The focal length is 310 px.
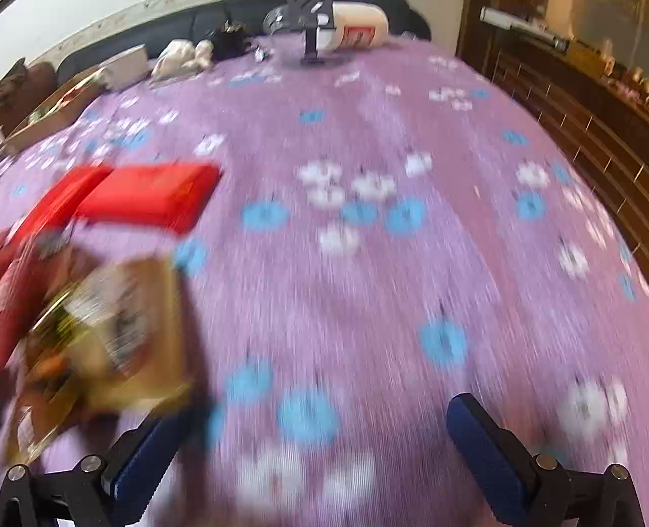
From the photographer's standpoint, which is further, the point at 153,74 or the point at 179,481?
the point at 153,74

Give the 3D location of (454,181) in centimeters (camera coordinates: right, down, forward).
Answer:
(8.2, -5.4, 18.3)

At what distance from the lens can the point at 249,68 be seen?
0.36m

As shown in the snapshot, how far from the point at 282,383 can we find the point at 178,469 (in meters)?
0.05

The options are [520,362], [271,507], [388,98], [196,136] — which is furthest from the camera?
[388,98]

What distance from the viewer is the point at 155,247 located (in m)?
0.16

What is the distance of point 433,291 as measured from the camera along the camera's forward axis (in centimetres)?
13.6

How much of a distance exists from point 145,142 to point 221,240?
170 mm

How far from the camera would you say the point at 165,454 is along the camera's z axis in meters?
0.08

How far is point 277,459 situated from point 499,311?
0.12 metres

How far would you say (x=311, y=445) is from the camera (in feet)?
0.31

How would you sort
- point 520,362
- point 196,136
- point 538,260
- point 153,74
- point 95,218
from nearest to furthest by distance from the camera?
point 520,362
point 538,260
point 95,218
point 196,136
point 153,74

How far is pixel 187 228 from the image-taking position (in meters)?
0.17

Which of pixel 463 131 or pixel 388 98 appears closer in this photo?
pixel 463 131

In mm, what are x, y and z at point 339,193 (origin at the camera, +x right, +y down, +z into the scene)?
(9, -42, 181)

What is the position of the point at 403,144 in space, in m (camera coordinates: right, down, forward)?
(0.058, -0.089, 0.213)

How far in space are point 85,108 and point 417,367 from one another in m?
0.57

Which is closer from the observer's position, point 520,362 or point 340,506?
point 340,506

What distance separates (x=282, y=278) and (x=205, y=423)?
0.07 metres

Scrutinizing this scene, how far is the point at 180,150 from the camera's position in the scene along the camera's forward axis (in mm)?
223

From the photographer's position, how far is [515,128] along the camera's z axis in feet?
0.74

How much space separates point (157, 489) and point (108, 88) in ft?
1.94

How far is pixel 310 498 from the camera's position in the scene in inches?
3.28
